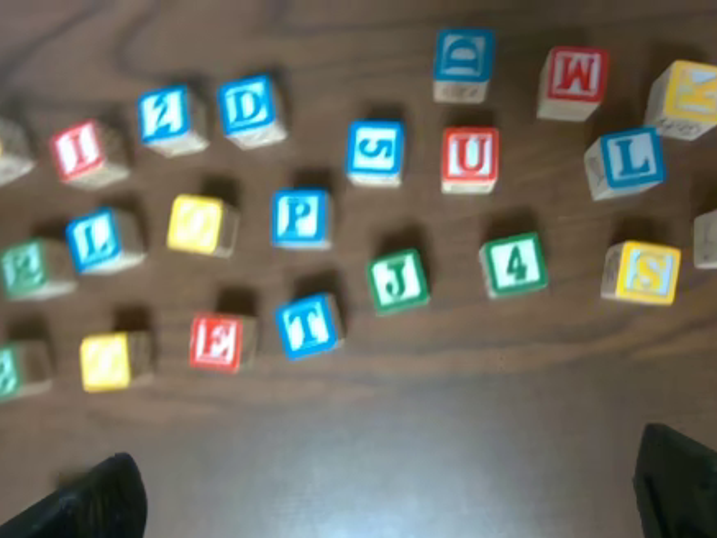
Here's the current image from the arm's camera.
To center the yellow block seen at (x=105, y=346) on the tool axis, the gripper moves 161 millimeters to the left and 91 millimeters down.
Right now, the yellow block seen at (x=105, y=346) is 275 millimeters from the gripper tips.
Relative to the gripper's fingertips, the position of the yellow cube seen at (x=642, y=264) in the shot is higher.
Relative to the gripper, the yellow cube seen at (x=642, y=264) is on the right.
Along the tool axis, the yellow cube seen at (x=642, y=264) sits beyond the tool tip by 193 millimeters.
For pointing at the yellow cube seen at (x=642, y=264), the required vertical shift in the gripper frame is down.
